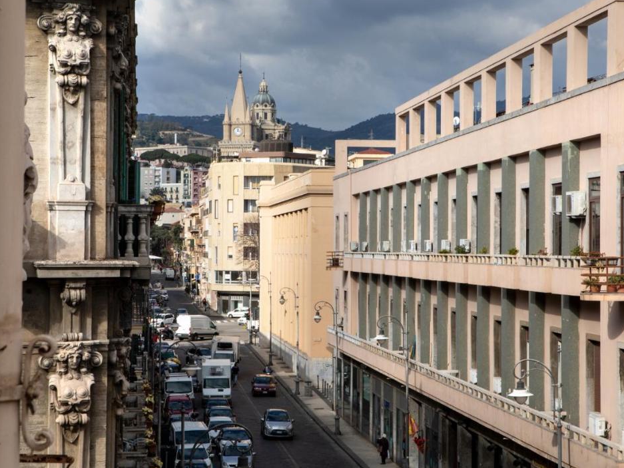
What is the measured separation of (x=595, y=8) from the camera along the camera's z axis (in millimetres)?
30133

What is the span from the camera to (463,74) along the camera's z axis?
44370 mm

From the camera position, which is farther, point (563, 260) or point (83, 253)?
point (563, 260)

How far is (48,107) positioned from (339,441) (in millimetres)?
38435

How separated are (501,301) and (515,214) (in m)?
2.67

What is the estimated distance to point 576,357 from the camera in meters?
30.2

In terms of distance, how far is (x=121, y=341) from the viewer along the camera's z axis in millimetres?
23809

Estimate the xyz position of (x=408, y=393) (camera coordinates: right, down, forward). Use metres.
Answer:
(3.83, 6.32, 47.09)

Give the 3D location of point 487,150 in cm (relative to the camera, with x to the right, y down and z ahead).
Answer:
(560, -268, 3793)

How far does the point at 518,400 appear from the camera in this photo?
109ft

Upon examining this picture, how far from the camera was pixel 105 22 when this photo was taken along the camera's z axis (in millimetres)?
22440

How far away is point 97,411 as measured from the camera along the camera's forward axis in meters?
23.0

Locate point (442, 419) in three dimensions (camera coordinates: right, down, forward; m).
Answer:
(4.82, 6.83, 43.75)

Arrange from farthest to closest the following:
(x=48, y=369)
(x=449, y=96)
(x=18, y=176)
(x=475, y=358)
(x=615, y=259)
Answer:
1. (x=449, y=96)
2. (x=475, y=358)
3. (x=615, y=259)
4. (x=48, y=369)
5. (x=18, y=176)

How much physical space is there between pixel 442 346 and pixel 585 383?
14.2 metres

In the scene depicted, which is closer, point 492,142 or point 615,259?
point 615,259

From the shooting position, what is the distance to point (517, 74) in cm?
3766

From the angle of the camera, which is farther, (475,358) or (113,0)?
(475,358)

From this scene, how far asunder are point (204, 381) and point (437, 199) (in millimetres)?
29856

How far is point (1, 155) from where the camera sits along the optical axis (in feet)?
21.5

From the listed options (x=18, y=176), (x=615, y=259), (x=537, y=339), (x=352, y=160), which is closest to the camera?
(x=18, y=176)

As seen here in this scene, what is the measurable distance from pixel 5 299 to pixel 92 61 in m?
16.2

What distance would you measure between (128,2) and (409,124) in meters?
33.0
